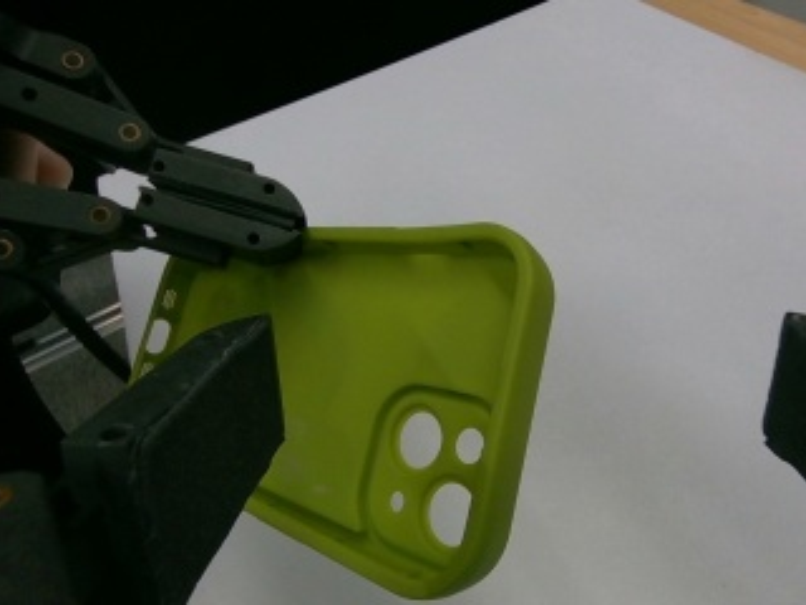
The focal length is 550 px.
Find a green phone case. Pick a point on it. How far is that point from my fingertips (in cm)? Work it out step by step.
Where the fingertips would meet: at (515, 334), depth ≈ 11.2 cm
Green phone case: at (409, 308), depth ≈ 13.4 cm
Forward = object depth − fingertip depth = 13.4 − 11.2 = 2.2 cm
Right of the fingertips ≈ -2.4 cm
Down from the fingertips ≈ -0.5 cm
Straight-line distance = √(forward² + right² + down²) = √(2.2² + (-2.4)² + (-0.5)²) = 3.3 cm
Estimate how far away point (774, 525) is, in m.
0.212
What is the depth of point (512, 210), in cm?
35.2
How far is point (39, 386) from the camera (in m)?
1.162
